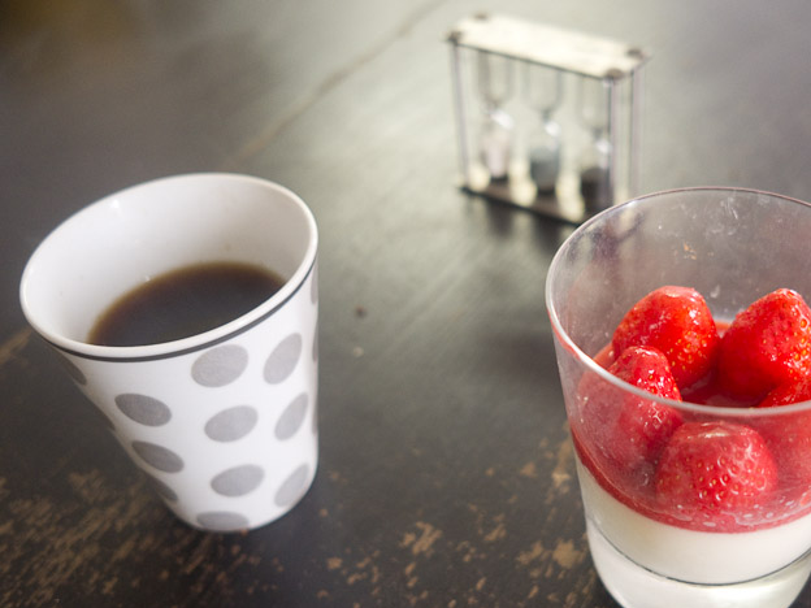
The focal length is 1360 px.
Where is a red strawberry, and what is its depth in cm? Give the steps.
Position in the image: (629, 413)
Opposite edges: (615, 481), (642, 346)
Apparent size = sqrt((642 - 615)^2 + (481 - 346)^2) = 138 px
True size ≈ 3.1 cm
Distance from the camera = focal length * true size / apparent size = 1360 * 3.1 / 138 = 30.6 cm
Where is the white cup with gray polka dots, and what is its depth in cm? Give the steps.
Position in the image: (205, 378)
Opposite edges: (135, 186), (263, 524)
Apparent size = sqrt((263 - 135)^2 + (524 - 186)^2) = 361 px
True size ≈ 9.5 cm
Distance from the camera = focal length * true size / apparent size = 1360 * 9.5 / 361 = 35.8 cm
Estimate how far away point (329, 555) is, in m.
0.36
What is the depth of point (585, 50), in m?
0.47
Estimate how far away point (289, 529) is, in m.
0.37
